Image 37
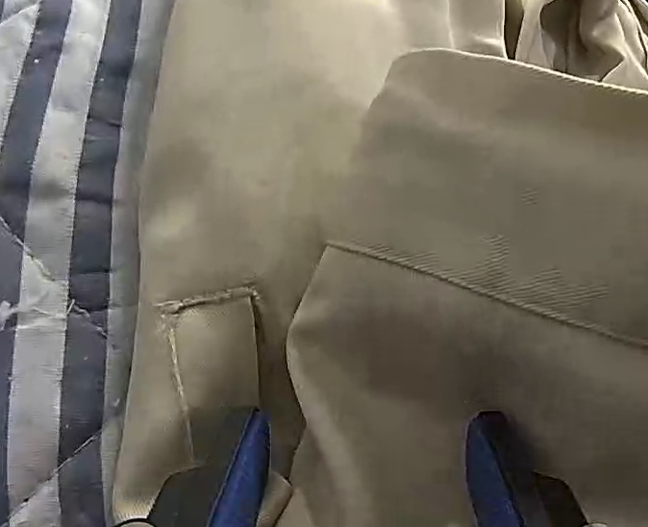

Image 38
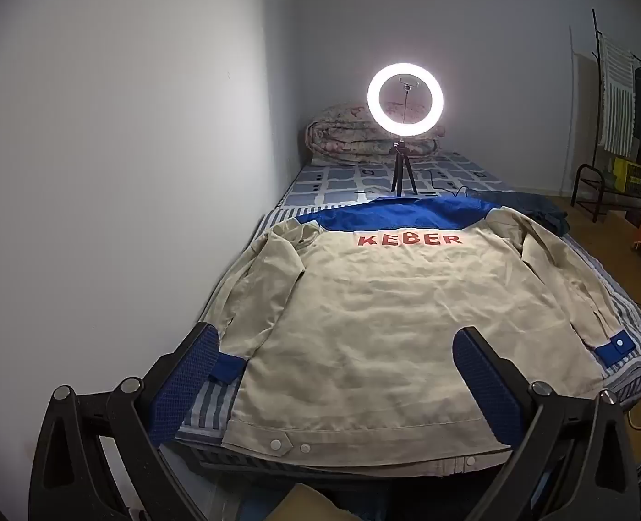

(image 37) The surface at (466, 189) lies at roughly 10 cm from the camera.
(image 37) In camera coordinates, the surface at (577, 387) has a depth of 9 cm.
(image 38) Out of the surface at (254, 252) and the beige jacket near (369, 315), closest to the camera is the beige jacket near (369, 315).
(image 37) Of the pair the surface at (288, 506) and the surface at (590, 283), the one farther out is the surface at (288, 506).
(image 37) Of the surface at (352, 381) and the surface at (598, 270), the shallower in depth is the surface at (598, 270).
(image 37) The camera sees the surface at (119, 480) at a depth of 11 cm.
